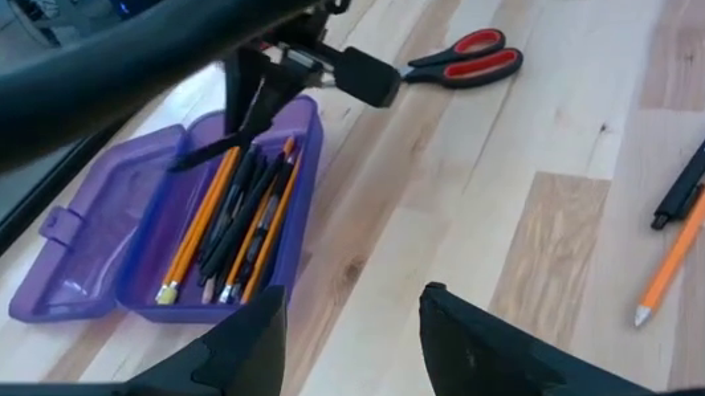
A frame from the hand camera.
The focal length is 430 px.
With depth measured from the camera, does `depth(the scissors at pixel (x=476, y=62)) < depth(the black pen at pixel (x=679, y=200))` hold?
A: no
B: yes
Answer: A
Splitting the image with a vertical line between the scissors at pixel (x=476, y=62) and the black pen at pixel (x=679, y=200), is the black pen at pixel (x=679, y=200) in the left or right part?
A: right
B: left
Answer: A
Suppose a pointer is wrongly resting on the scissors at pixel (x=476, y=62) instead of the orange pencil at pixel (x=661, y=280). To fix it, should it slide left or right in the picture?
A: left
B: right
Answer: B
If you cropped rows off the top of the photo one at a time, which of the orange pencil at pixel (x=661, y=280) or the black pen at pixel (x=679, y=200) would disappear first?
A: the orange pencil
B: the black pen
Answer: B
